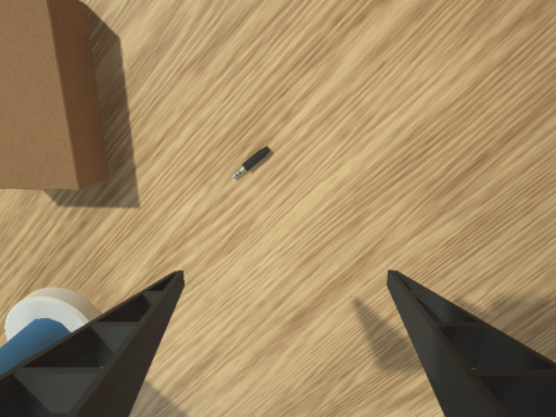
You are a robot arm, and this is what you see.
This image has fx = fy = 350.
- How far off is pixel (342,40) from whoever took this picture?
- around 26.2cm
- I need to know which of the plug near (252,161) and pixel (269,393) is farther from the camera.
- pixel (269,393)
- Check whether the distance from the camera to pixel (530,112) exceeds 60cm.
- no
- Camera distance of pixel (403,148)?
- around 28.3cm
